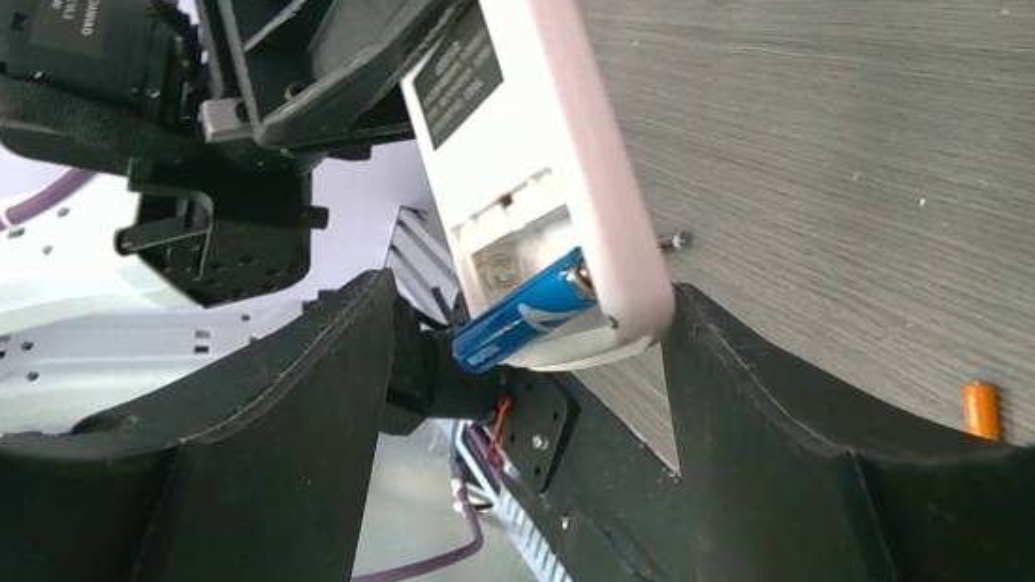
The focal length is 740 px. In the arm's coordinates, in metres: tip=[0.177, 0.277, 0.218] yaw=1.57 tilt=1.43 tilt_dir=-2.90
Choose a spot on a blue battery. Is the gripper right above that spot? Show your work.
Blue battery: at (556, 294)
Going straight down, the gripper lands at: (525, 293)
Offset right in the picture: about 0.020 m
Offset up in the picture: about -0.006 m
Picture right, in the arm's axes = (cos(yaw), sin(yaw)) = (cos(1.57), sin(1.57)) = (0.001, 1.000)
Picture up, in the arm's axes = (-sin(yaw), cos(yaw)) = (-1.000, 0.001)
Move = offset right * picture right + offset up * picture up = 0.020 * (0.001, 1.000) + (-0.006) * (-1.000, 0.001) = (0.006, 0.020) m
Target = tip + move = (0.177, 0.277) + (0.006, 0.020) = (0.183, 0.297) m
Length of the move = sqrt(0.006^2 + 0.020^2) = 0.021 m
Lined up (within 0.02 m)? 0.021 >= 0.02, so no
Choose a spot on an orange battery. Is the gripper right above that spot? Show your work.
Orange battery: at (981, 407)
Going straight down, the gripper lands at: (525, 293)
Offset right in the picture: about -0.022 m (as if seen from straight overhead; perspective puts the point's pixel right of the landing spot)
Offset up in the picture: about -0.005 m
Picture right, in the arm's axes = (cos(yaw), sin(yaw)) = (cos(1.57), sin(1.57)) = (0.001, 1.000)
Picture up, in the arm's axes = (-sin(yaw), cos(yaw)) = (-1.000, 0.001)
Move = offset right * picture right + offset up * picture up = -0.022 * (0.001, 1.000) + (-0.005) * (-1.000, 0.001) = (0.005, -0.022) m
Target = tip + move = (0.177, 0.277) + (0.005, -0.022) = (0.182, 0.255) m
Length of the move = sqrt(0.005^2 + (-0.022)^2) = 0.023 m
Lined up (within 0.02 m)? 0.023 >= 0.02, so no
